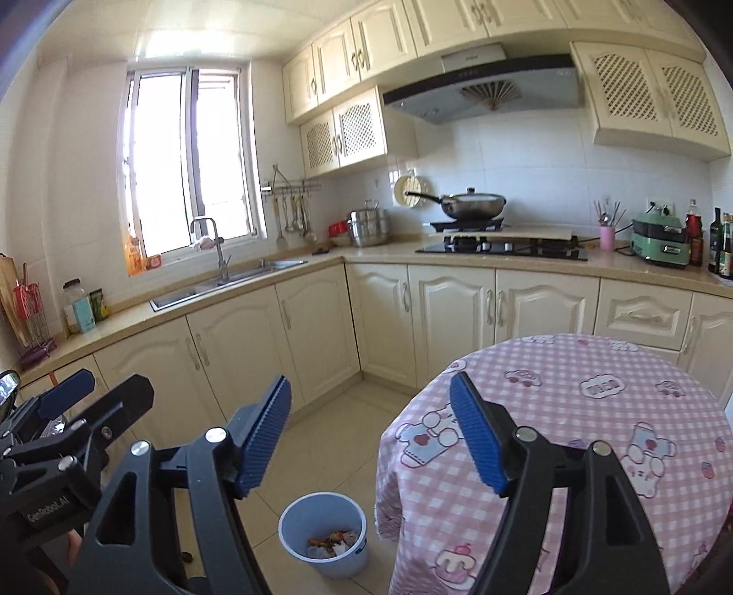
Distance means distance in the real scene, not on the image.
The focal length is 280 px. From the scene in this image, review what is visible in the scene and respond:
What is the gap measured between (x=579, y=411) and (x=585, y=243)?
3.863 ft

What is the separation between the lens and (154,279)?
4.021ft

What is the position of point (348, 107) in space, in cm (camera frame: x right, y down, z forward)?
(-13.1, -124.3, 144.7)

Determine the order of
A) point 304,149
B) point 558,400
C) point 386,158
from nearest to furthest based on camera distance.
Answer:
point 558,400 → point 386,158 → point 304,149

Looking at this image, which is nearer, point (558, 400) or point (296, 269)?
point (558, 400)

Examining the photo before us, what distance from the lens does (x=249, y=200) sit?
1725 mm

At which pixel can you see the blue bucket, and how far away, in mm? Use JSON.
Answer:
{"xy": [293, 517], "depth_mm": 638}

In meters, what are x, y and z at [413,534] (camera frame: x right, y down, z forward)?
(0.044, 0.225, 0.209)

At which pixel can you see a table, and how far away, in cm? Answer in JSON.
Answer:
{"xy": [595, 412], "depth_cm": 28.8}

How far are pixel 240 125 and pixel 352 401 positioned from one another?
6.518 feet

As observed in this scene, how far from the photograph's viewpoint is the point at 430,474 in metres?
0.276

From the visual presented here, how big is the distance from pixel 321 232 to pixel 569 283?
169.1cm

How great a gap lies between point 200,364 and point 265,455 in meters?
1.113

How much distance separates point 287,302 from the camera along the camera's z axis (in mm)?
1273

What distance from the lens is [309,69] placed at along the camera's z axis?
1372mm

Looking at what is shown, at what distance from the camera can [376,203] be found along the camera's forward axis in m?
1.738

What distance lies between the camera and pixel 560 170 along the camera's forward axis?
108.4 cm

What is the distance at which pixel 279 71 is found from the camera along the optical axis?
1507 mm

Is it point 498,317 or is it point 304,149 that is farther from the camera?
point 304,149
